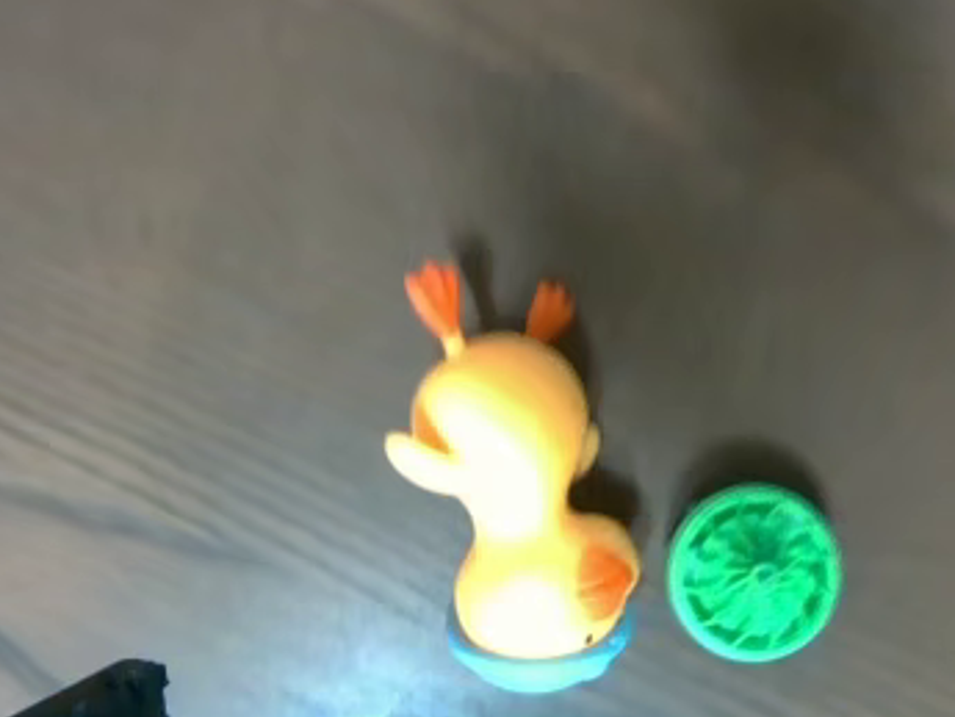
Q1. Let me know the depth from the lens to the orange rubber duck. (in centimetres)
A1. approximately 24.8 cm

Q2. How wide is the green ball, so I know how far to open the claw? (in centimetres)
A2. approximately 5.2 cm

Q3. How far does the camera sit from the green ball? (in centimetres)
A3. approximately 26.6 cm

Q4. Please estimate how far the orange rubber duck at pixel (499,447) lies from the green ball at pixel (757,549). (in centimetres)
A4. approximately 8.3 cm

